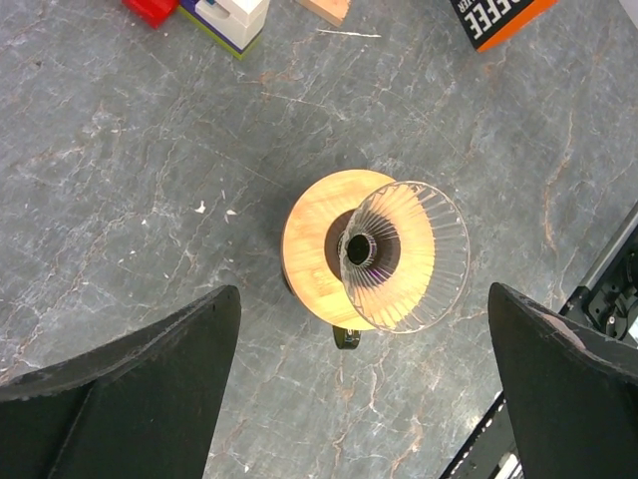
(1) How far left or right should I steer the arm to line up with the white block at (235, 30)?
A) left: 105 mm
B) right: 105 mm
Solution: A
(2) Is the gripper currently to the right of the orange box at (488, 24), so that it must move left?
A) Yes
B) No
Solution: B
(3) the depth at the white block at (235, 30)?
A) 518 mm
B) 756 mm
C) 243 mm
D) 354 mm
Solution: D
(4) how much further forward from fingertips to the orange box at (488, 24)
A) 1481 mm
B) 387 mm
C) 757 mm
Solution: B
